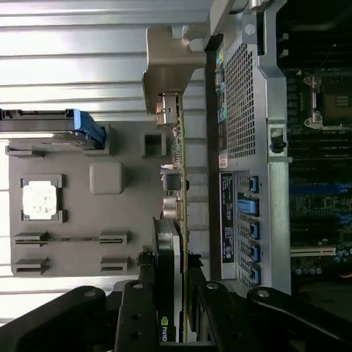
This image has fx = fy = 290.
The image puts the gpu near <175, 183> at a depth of 15 centimetres.
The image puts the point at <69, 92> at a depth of 38 centimetres.
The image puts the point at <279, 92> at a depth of 23 centimetres.
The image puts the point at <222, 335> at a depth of 8 centimetres.
